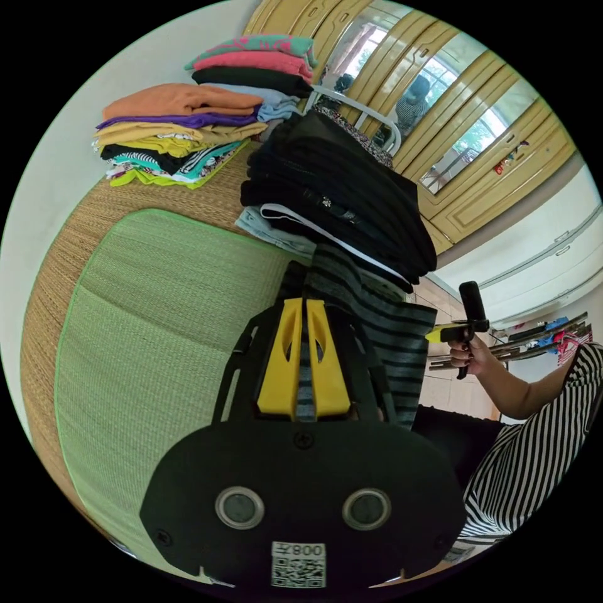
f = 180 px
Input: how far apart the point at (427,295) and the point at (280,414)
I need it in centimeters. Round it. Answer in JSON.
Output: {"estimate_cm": 170}
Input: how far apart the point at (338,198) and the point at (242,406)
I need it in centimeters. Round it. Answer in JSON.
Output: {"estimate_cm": 26}
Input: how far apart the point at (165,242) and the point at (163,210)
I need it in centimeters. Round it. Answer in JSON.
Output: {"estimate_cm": 10}
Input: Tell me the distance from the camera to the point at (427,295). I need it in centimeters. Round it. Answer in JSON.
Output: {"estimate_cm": 135}
